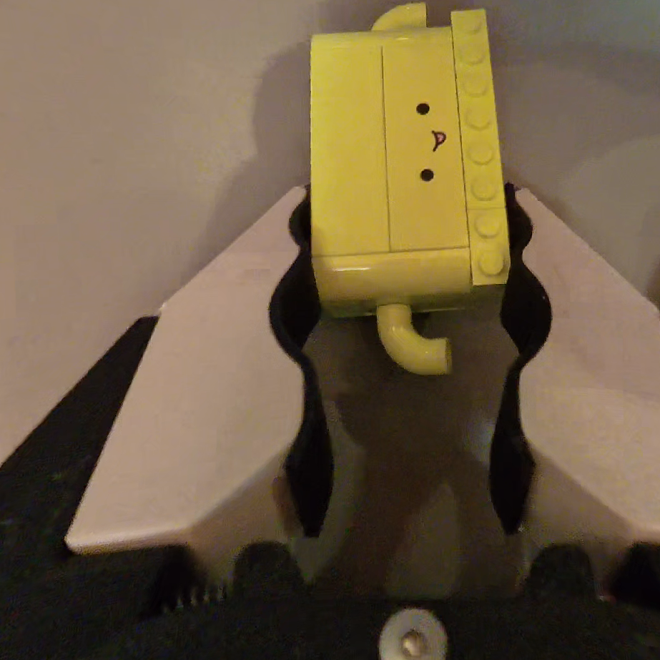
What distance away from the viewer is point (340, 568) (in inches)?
5.58

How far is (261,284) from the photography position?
0.103m

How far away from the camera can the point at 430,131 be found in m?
0.117

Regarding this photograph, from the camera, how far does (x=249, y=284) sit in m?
0.104

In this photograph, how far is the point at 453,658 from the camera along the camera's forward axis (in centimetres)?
5.3

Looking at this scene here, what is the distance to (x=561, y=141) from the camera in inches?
7.35
